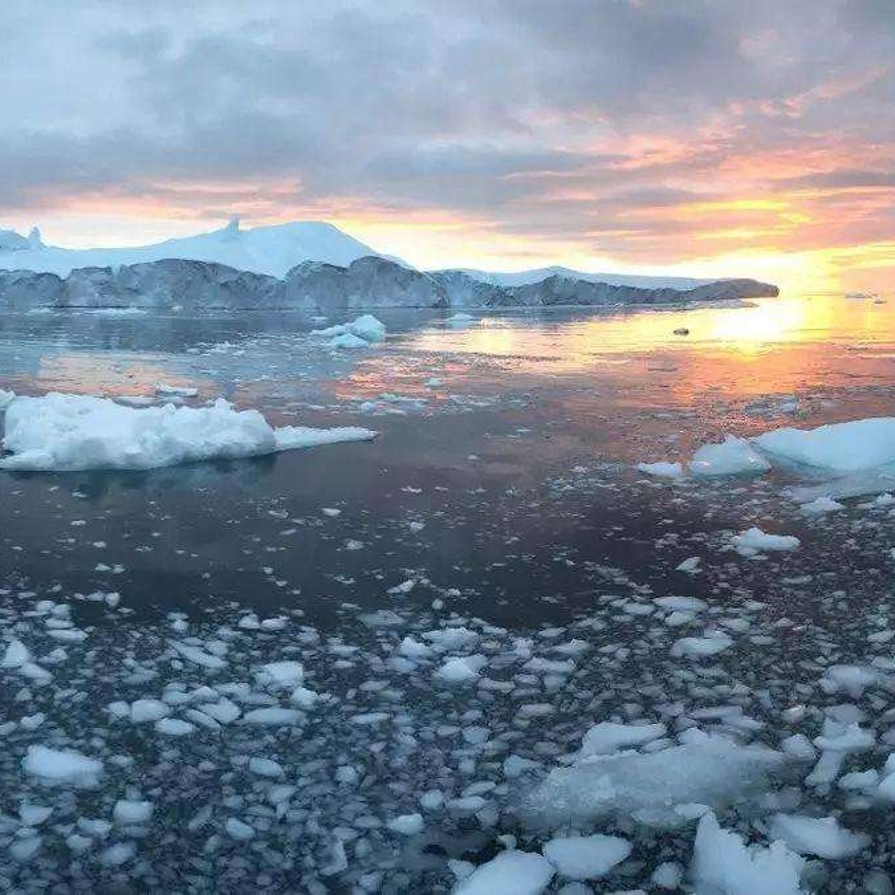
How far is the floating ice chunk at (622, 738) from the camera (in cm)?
347.9
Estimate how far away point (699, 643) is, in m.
4.30
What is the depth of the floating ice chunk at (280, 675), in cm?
397.5
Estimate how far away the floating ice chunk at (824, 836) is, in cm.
288.3
